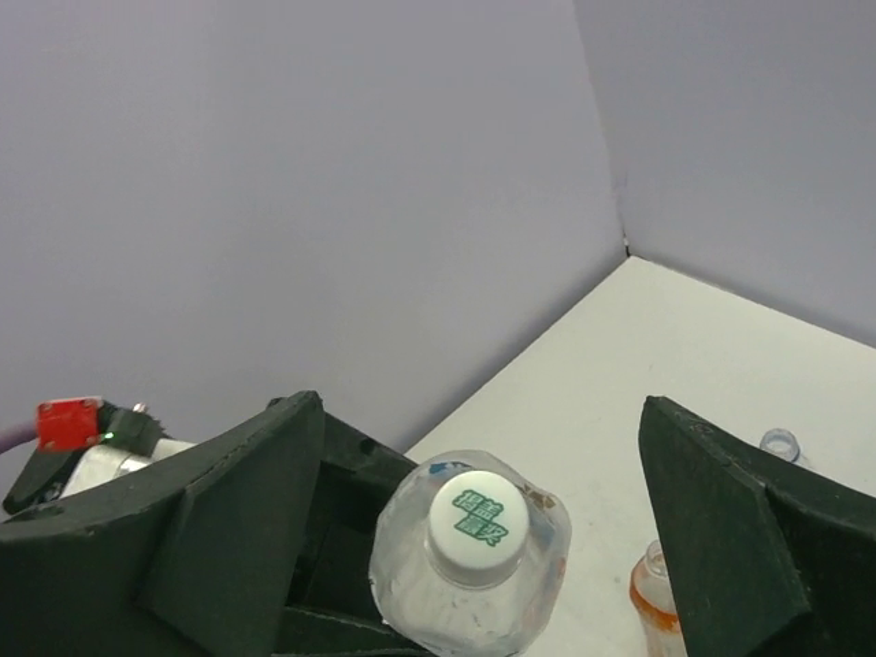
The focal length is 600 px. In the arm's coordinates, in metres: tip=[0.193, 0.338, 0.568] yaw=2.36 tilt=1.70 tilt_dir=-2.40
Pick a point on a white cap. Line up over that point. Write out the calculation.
White cap: at (477, 519)
Going straight down, the gripper lands at: (525, 494)
Gap right in the image ≈ -0.015 m
Gap up in the image ≈ -0.006 m
Image right, in the arm's axes = (cos(yaw), sin(yaw)) = (cos(2.36), sin(2.36)) = (-0.710, 0.704)
Image up, in the arm's axes = (-sin(yaw), cos(yaw)) = (-0.704, -0.710)
Move = gap right × image right + gap up × image up = -0.015 × (-0.710, 0.704) + (-0.006) × (-0.704, -0.710) = (0.015, -0.006) m
New position = tip + move = (0.193, 0.338) + (0.015, -0.006) = (0.208, 0.332) m
Length of the move = √(0.015² + (-0.006)²) = 0.016 m
Already lined up (within 0.02 m)? 0.016 < 0.02, so yes
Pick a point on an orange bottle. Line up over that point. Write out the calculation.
Orange bottle: at (650, 591)
Going straight down, the gripper lands at: (525, 494)
Gap right in the image ≈ 0.019 m
Gap up in the image ≈ 0.110 m (measured in the arm's xy plane; from this camera angle, the point appears below the landing spot)
Image right, in the arm's axes = (cos(yaw), sin(yaw)) = (cos(2.36), sin(2.36)) = (-0.710, 0.704)
Image up, in the arm's axes = (-sin(yaw), cos(yaw)) = (-0.704, -0.710)
Move = gap right × image right + gap up × image up = 0.019 × (-0.710, 0.704) + 0.110 × (-0.704, -0.710) = (-0.091, -0.065) m
New position = tip + move = (0.193, 0.338) + (-0.091, -0.065) = (0.102, 0.273) m
Length of the move = √((-0.091)² + (-0.065)²) = 0.112 m
Already lined up (within 0.02 m)? 0.112 ≥ 0.02, so no
